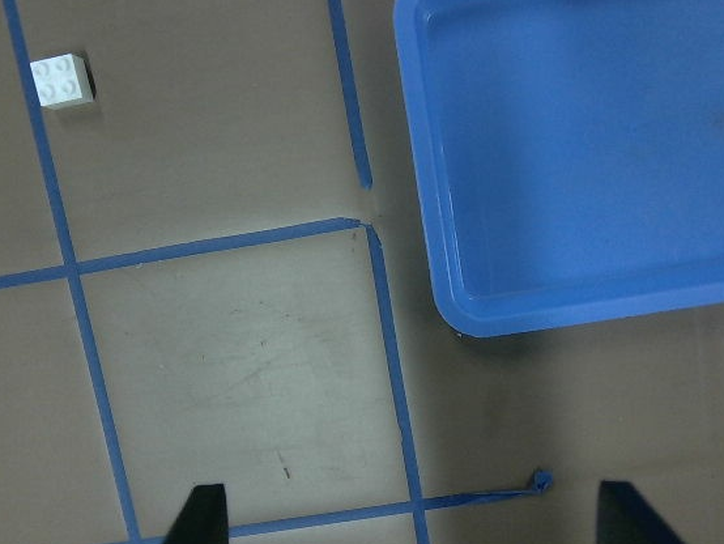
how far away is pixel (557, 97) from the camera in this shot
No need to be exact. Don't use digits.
forty-five centimetres
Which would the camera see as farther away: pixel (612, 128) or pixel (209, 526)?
pixel (612, 128)
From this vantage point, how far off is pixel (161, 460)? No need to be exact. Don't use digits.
fifty centimetres
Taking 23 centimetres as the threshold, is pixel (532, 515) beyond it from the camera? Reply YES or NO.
YES
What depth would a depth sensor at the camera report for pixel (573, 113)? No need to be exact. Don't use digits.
forty-five centimetres
